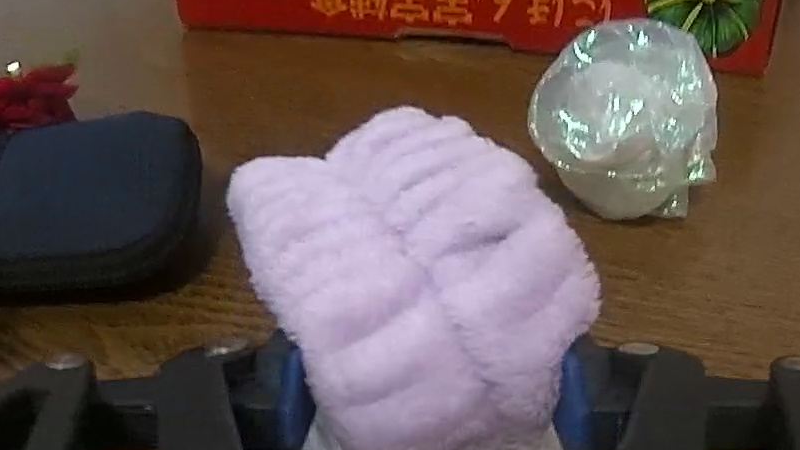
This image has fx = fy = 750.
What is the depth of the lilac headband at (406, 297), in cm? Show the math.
Physical size: about 4.7 cm
Opposite edges: (303, 353), (562, 215)
Apparent size = sqrt((562 - 303)^2 + (353 - 215)^2) = 293 px
Depth = focal length * physical size / apparent size = 750 * 4.7 / 293 = 12.0 cm
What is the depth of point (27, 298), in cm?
21.1
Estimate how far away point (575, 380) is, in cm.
10.3
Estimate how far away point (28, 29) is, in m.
0.43
